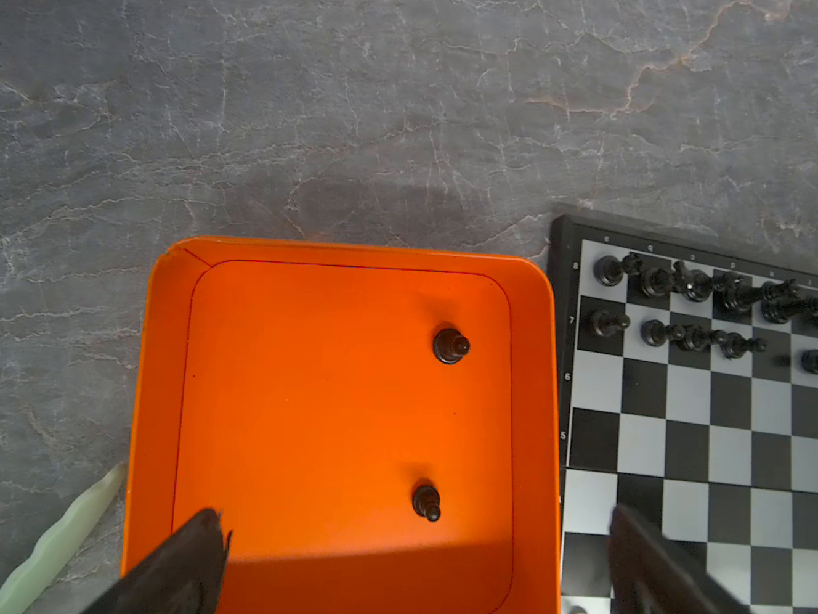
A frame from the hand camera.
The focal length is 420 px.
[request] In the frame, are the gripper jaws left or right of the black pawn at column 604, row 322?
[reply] Left.
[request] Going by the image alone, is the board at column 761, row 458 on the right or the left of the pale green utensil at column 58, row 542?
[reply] Right.
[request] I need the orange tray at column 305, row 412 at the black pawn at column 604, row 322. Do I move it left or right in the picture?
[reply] Right.
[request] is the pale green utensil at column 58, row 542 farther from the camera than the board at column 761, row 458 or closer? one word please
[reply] Closer.
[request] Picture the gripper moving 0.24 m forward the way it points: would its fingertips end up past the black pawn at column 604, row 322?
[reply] Yes.
